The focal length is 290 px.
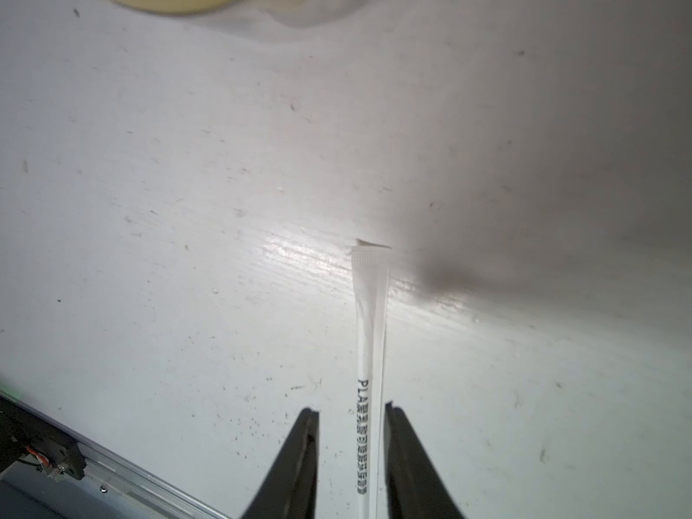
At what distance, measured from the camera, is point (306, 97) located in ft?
0.316

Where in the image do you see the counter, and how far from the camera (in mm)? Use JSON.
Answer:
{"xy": [156, 225], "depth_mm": 144}

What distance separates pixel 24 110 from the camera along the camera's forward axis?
5.52 inches

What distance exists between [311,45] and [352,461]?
0.648ft

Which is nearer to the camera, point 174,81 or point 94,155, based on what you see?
point 174,81

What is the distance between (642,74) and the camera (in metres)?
0.070

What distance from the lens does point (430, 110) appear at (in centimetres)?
8.7

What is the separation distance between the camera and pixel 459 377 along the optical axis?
0.413ft

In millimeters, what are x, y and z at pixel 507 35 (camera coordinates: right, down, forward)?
(42, -55, 75)

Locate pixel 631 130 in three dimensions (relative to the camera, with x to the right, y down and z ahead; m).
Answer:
(0.075, -0.031, 0.075)

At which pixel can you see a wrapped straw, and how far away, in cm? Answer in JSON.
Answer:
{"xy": [370, 314], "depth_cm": 12.7}

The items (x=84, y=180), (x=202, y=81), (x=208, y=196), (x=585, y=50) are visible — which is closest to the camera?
(x=585, y=50)

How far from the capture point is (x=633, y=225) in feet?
0.275

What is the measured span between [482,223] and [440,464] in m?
0.125

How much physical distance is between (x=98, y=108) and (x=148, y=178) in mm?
32

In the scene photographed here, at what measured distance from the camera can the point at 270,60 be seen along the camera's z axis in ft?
0.312

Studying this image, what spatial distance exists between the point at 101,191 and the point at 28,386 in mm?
301

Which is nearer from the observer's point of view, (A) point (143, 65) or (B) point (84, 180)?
(A) point (143, 65)

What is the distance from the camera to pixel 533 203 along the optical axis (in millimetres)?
89
